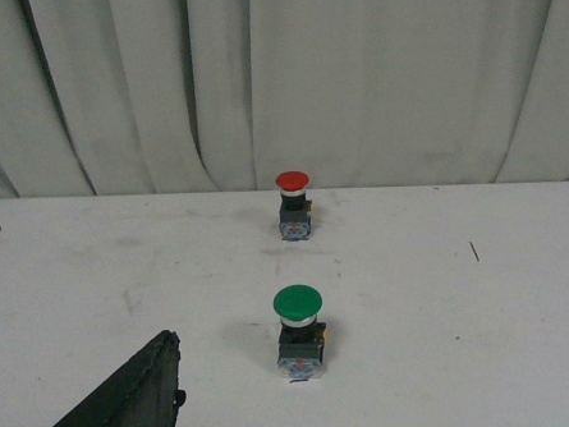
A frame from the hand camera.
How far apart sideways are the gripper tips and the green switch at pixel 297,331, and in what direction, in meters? 0.031 meters left
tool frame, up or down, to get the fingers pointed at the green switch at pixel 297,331 down
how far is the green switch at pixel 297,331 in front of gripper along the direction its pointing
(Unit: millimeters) 224 millimeters
